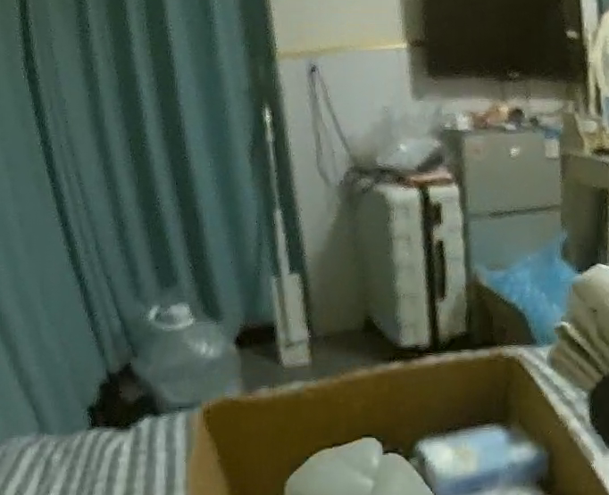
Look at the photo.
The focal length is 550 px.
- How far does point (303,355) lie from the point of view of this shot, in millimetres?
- I'd estimate 2037 mm.
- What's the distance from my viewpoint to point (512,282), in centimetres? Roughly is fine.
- Estimated at 159 cm.
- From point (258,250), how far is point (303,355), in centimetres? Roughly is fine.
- Looks like 45 cm.
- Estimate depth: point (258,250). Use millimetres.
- It's 2151 mm away.
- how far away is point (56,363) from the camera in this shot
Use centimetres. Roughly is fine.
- 162 cm.
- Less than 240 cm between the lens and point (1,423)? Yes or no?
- yes
